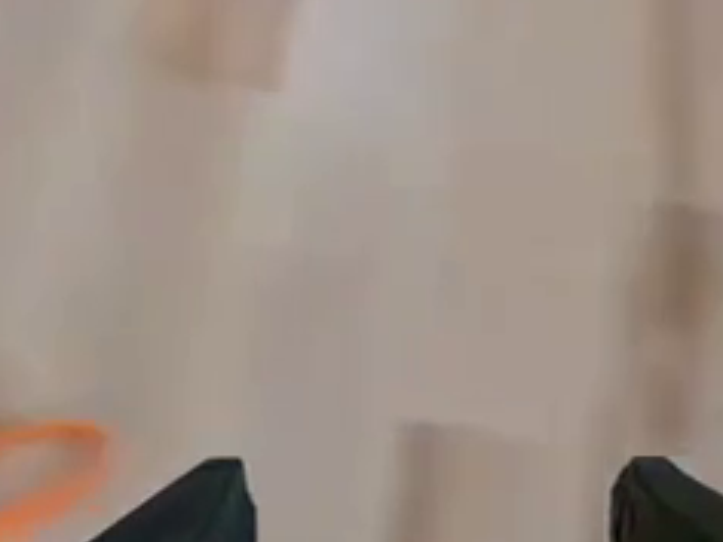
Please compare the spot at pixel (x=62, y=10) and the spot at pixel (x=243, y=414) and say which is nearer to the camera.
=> The spot at pixel (x=243, y=414).
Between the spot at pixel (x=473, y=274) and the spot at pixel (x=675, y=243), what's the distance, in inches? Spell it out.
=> Two inches.
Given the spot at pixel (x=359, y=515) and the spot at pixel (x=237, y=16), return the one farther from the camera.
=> The spot at pixel (x=237, y=16).
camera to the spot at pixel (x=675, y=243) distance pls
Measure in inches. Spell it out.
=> Nine inches.
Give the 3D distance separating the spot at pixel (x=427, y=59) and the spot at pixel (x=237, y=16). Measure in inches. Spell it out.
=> Two inches.
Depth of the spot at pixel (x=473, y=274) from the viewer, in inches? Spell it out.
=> Nine inches.
